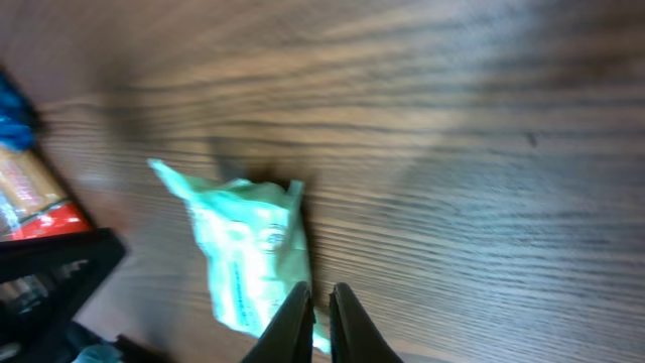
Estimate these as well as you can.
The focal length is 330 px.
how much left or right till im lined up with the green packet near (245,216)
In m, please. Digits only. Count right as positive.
-0.034

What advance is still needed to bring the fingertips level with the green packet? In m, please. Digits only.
0.056

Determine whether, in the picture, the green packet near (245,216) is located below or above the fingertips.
above

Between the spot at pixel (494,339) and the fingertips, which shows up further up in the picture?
the fingertips

